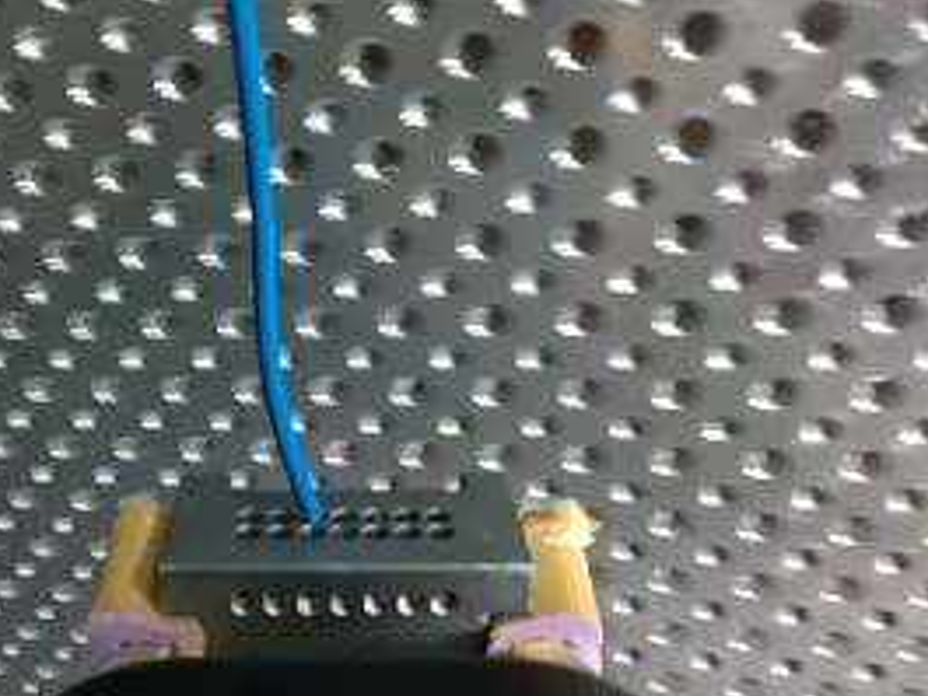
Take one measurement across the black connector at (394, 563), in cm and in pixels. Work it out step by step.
Physical size ≈ 4.0 cm
Endpoints: (159, 563), (530, 563)
Size in pixels = 530 - 159 = 371 px
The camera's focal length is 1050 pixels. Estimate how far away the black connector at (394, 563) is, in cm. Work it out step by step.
Distance from the camera = focal length × physical size / size in pixels = 1050 × 4.0 / 371 = 11.3 cm
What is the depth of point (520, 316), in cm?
23.2
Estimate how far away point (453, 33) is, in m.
0.198
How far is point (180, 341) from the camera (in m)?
0.259
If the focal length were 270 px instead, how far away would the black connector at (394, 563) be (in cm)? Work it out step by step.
Distance from the camera = focal length × physical size / size in pixels = 270 × 4.0 / 371 = 2.9 cm
